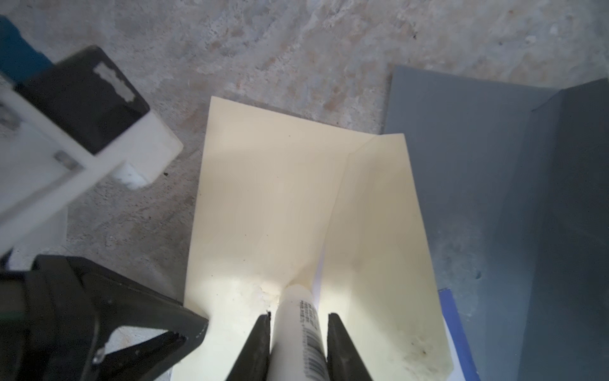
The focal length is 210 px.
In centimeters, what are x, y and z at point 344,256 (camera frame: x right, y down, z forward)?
(3.4, 3.2, 14.4)

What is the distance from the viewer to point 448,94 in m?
0.142

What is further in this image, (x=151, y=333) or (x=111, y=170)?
(x=151, y=333)

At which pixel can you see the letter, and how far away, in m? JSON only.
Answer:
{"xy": [317, 277], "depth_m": 0.145}

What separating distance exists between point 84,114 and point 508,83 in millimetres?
230

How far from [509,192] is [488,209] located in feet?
0.055

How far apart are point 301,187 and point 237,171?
0.045 m

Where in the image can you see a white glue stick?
(300, 329)

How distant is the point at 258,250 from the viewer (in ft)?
0.478

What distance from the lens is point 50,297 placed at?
6.7 cm

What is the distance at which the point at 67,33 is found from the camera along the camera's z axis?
15.0 cm

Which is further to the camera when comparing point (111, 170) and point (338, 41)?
point (338, 41)

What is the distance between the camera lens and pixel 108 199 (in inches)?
5.89

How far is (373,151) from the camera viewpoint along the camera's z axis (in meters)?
0.143

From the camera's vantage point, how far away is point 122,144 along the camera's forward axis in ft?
0.283

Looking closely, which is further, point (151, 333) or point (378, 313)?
point (151, 333)

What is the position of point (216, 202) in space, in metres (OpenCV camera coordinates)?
(-0.053, -0.002, 0.146)

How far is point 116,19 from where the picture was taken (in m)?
0.149

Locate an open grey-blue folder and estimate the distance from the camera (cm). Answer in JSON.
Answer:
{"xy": [477, 165], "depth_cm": 14.1}

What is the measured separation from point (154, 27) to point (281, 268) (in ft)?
0.586
